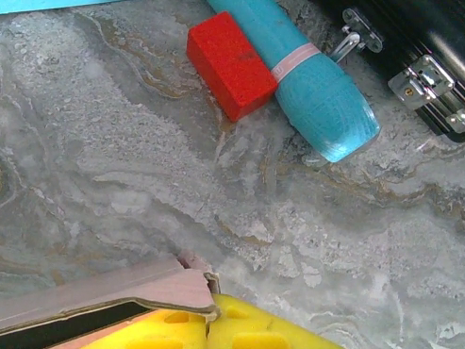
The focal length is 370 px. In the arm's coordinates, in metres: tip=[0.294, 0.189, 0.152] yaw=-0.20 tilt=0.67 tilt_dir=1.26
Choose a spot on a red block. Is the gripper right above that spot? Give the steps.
Red block: at (225, 59)
Where the gripper would land: (188, 285)
Offset right in the picture ≈ 0.024 m
Offset up in the picture ≈ 0.135 m
Picture right, in the arm's axes = (cos(yaw), sin(yaw)) = (cos(-0.20), sin(-0.20)) = (0.980, -0.199)
Picture up, in the arm's axes = (-sin(yaw), cos(yaw)) = (0.199, 0.980)
Move = offset right * picture right + offset up * picture up = 0.024 * (0.980, -0.199) + 0.135 * (0.199, 0.980) = (0.050, 0.128) m
Goal = tip + move = (0.294, 0.189) + (0.050, 0.128) = (0.344, 0.317) m
Length of the move = sqrt(0.050^2 + 0.128^2) = 0.137 m
Lined up (within 0.02 m)? 0.137 >= 0.02, so no
